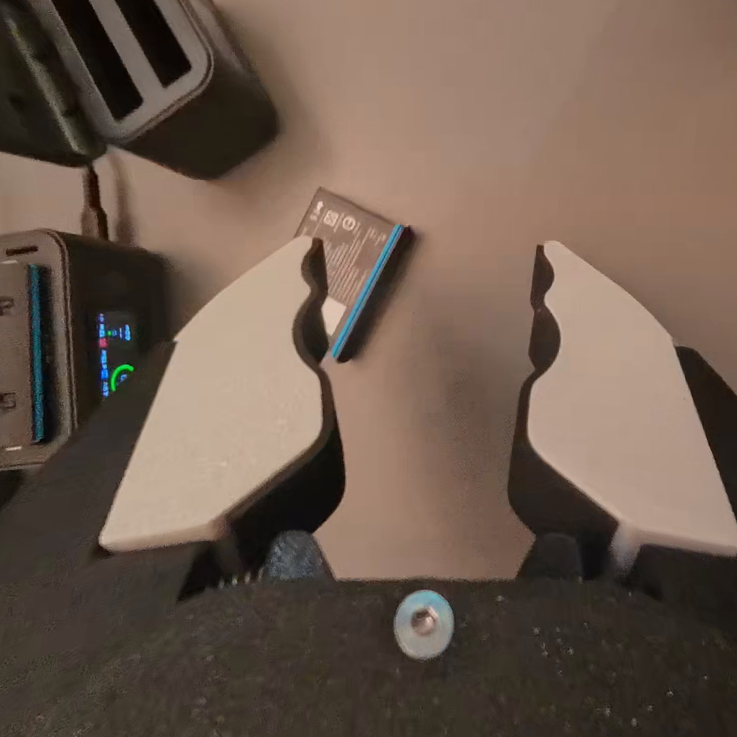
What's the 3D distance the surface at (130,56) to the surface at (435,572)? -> 206 mm
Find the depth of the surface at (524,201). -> 172 mm
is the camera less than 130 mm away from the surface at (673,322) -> No
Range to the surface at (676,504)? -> 64 mm
